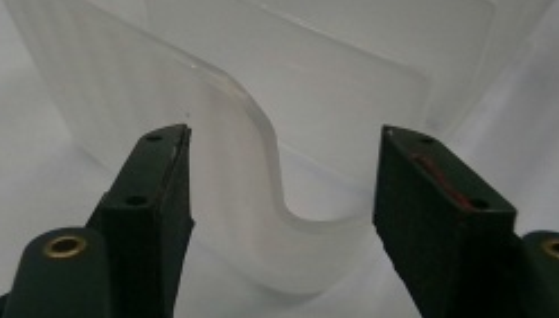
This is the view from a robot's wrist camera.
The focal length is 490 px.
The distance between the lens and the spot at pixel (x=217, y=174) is 121 mm.
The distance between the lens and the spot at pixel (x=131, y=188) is 74 mm.
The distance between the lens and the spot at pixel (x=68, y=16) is 123 mm.
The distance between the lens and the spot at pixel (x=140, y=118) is 136 mm.
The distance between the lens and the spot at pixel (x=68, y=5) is 117 mm.
